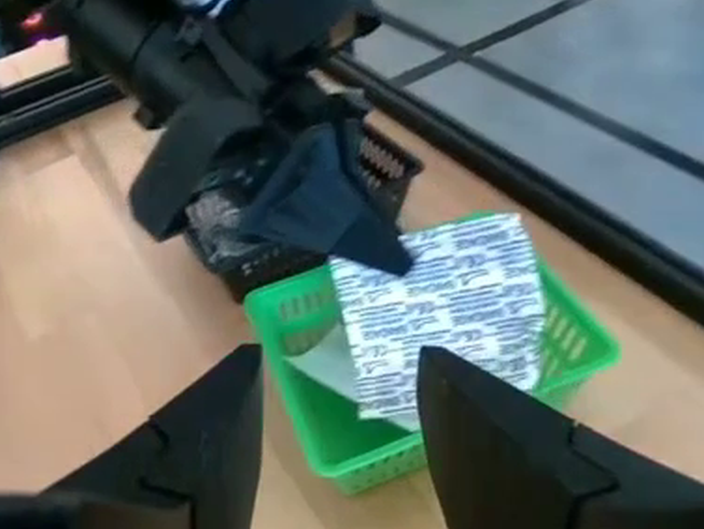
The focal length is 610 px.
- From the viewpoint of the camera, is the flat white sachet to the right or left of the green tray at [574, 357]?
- left
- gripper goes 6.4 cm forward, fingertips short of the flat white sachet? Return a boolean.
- true
